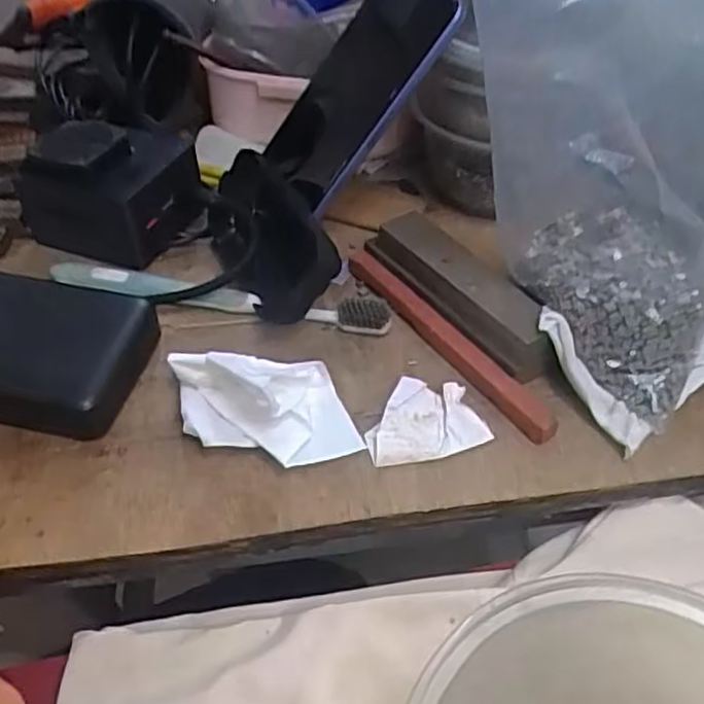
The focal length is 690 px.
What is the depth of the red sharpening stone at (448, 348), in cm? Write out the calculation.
Opposite edges: (350, 247), (552, 437)
Real size: about 13.8 cm
Apparent size = sqrt((552 - 350)^2 + (437 - 247)^2) = 277 px
Distance = focal length * real size / apparent size = 690 * 13.8 / 277 = 34.4 cm
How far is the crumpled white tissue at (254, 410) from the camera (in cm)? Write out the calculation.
Opposite edges: (182, 420), (362, 437)
Real size: about 7.9 cm
Apparent size = sqrt((362 - 182)^2 + (437 - 420)^2) = 181 px
Distance = focal length * real size / apparent size = 690 * 7.9 / 181 = 30.1 cm
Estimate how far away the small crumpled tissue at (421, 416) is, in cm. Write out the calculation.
Opposite edges: (364, 435), (494, 435)
Real size: about 5.8 cm
Apparent size = 494 - 364 = 130 px
Distance = focal length * real size / apparent size = 690 * 5.8 / 130 = 30.8 cm
